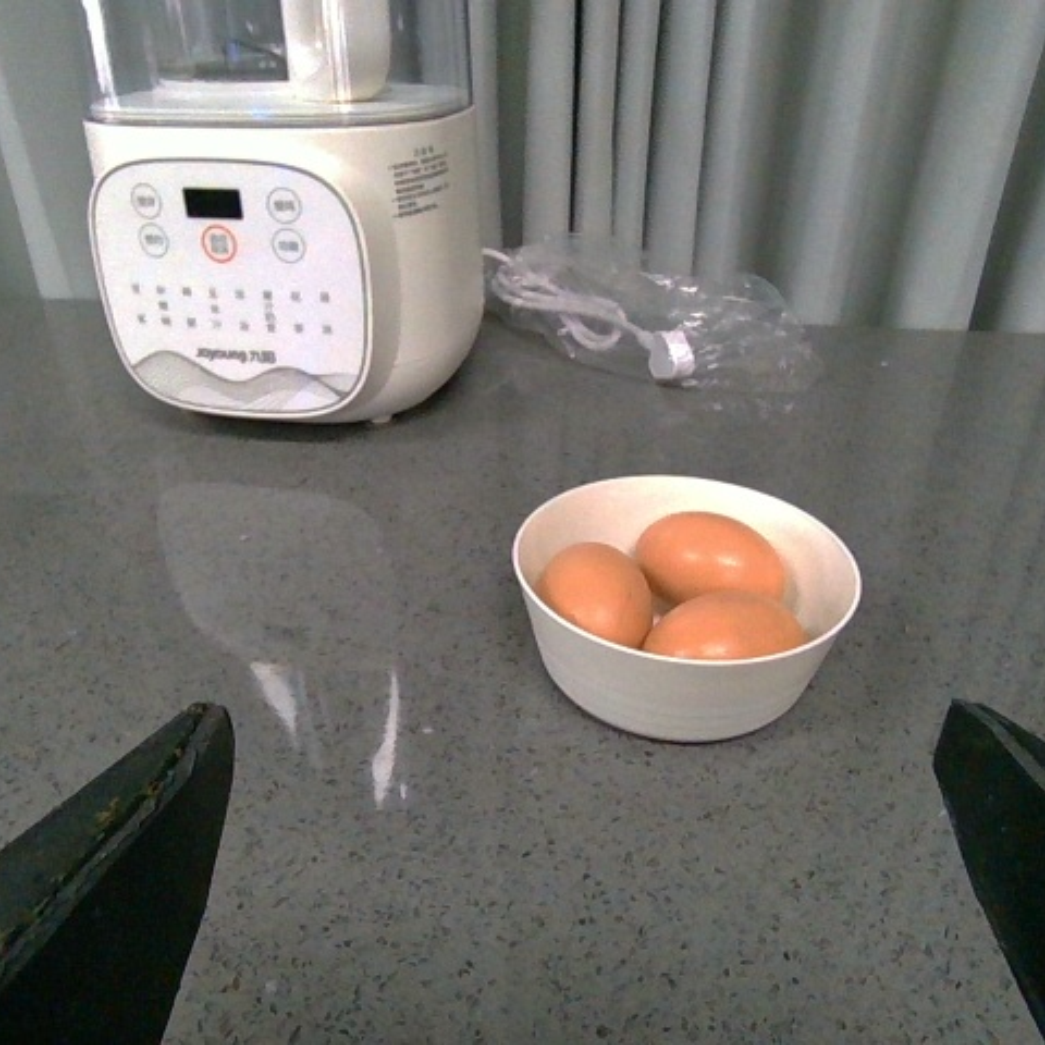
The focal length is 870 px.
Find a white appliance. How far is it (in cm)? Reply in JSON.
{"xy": [286, 240], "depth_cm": 42.2}
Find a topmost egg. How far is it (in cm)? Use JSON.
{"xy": [693, 554], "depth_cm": 32.2}
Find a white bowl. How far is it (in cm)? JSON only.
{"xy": [662, 697], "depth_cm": 26.9}
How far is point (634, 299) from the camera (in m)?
0.61
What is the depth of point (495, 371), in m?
0.59
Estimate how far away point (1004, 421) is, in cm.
52.3
